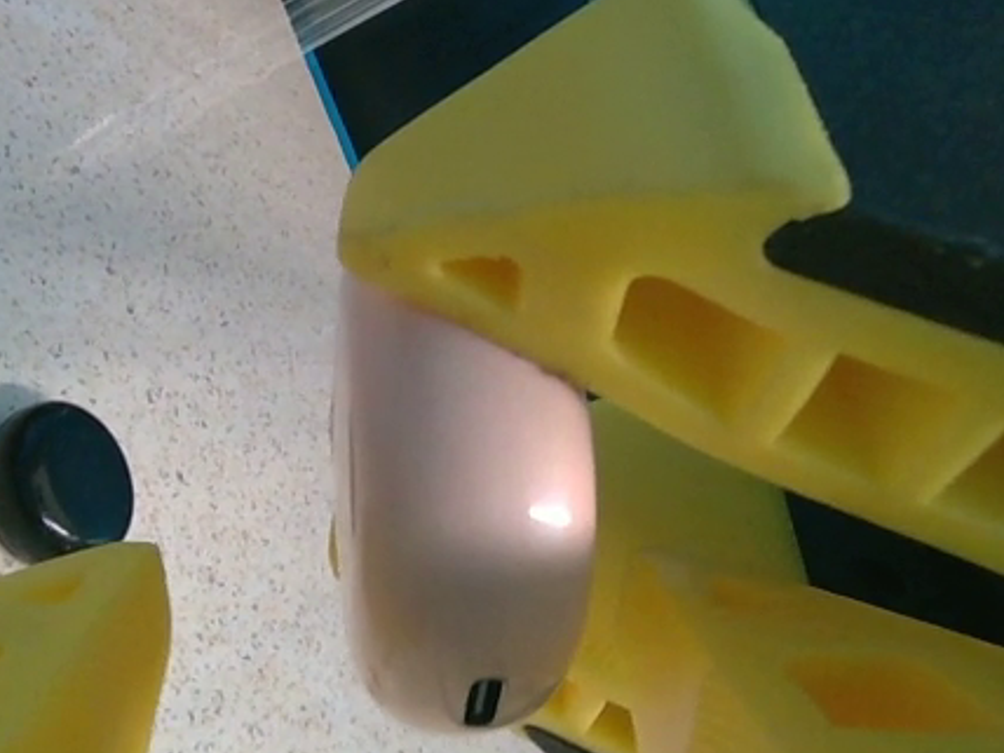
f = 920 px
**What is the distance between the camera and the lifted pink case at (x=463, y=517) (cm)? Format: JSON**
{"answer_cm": 6.8}

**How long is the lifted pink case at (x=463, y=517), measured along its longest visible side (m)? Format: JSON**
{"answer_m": 0.032}

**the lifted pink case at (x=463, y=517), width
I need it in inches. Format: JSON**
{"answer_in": 0.8}

